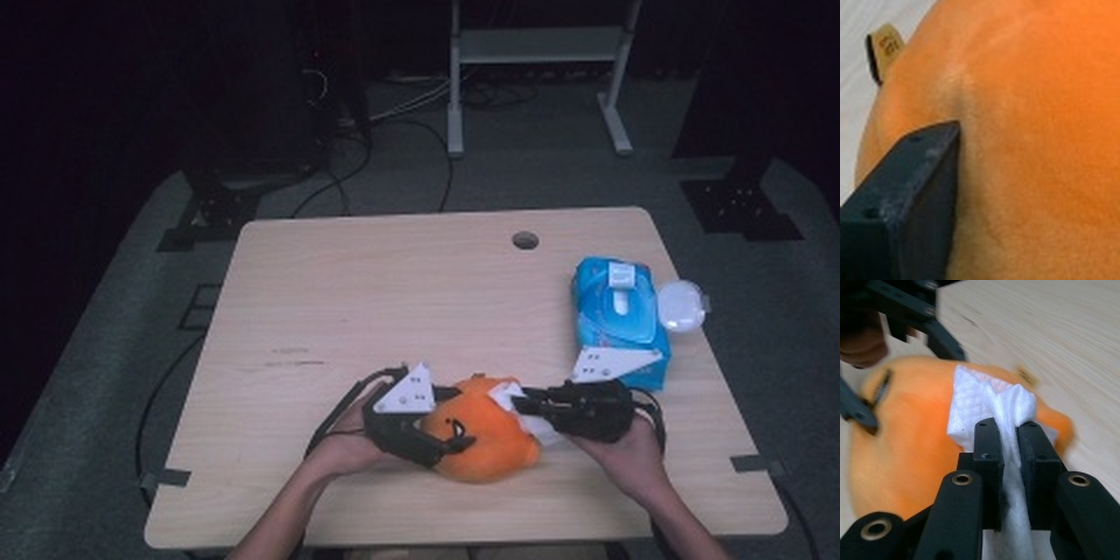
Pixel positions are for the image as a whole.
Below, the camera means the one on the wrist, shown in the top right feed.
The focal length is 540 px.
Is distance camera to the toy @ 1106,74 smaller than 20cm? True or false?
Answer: True.
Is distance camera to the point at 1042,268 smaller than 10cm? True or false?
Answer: True.
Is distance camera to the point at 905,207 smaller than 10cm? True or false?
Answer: True.
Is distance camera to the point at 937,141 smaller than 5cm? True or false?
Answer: False.
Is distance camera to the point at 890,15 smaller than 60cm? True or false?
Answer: True.
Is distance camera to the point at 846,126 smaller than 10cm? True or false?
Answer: False.
